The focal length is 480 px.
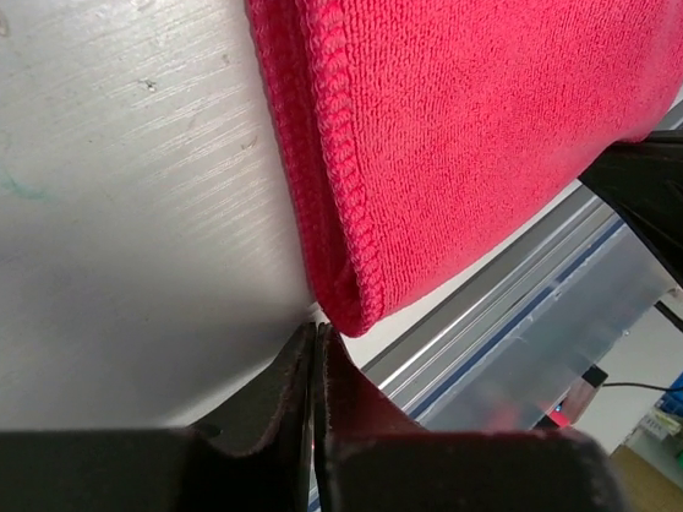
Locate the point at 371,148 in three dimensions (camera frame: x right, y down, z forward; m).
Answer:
(0.006, -0.022, 0.099)

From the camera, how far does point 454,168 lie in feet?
0.393

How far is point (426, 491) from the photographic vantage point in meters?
0.031

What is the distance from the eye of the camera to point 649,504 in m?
2.102

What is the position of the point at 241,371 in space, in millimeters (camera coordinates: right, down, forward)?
(-29, 34, 141)

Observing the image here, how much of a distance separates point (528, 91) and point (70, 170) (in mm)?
107

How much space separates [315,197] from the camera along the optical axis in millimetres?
107

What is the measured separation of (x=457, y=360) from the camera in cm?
26.6

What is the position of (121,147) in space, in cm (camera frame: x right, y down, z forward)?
(-3.7, -1.8, 7.9)

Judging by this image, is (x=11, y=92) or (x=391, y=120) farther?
(x=391, y=120)

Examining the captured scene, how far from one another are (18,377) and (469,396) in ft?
0.945

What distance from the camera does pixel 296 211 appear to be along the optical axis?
113 millimetres

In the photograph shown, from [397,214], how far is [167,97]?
57 mm

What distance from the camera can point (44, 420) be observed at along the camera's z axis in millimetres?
103

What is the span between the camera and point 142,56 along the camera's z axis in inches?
2.85

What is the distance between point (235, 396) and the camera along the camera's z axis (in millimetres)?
89

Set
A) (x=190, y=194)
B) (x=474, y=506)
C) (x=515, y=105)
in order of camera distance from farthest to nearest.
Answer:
(x=515, y=105) → (x=190, y=194) → (x=474, y=506)

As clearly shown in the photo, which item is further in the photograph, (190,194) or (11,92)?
(190,194)

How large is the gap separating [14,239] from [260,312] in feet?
0.211

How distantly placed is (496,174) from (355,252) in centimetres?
5.2

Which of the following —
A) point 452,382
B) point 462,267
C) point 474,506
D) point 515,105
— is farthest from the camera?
point 452,382

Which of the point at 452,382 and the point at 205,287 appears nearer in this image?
the point at 205,287

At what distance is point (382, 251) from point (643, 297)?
0.672 meters
